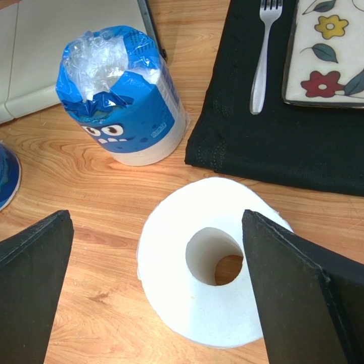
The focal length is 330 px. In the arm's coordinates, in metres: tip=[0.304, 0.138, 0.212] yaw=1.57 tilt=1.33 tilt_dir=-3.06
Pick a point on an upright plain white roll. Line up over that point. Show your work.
Upright plain white roll: pixel (172, 265)
Spot straight below the gripper: (206, 264)
Error right in the picture ≈ -0.017 m
Error up in the picture ≈ -0.006 m
Picture right, in the arm's axes = (cos(yaw), sin(yaw)) = (cos(1.57), sin(1.57)) = (0.001, 1.000)
Picture up, in the arm's axes = (-sin(yaw), cos(yaw)) = (-1.000, 0.001)
Move = error right × picture right + error up × picture up = -0.017 × (0.001, 1.000) + (-0.006) × (-1.000, 0.001) = (0.006, -0.017) m
Target = tip + move = (0.304, 0.138) + (0.006, -0.017) = (0.310, 0.121) m
Distance to move = √(0.006² + (-0.017)²) = 0.018 m
Already lined up (within 0.02 m)? 0.018 < 0.02, so yes
